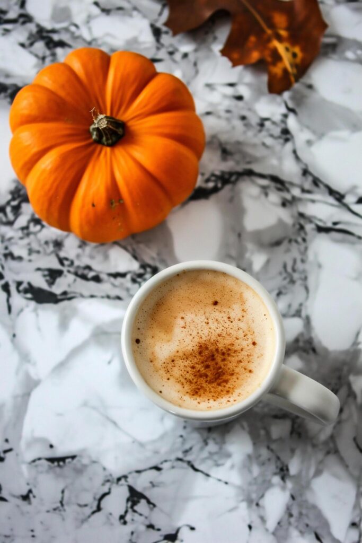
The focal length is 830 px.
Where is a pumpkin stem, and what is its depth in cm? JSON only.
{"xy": [106, 129], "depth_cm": 44.1}
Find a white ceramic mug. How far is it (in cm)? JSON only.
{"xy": [274, 381], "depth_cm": 41.1}
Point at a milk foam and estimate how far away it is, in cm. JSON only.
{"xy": [203, 340], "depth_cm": 42.4}
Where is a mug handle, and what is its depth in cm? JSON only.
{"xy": [303, 397], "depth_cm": 41.2}
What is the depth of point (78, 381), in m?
0.476
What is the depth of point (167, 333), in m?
0.424
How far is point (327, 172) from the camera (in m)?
0.499
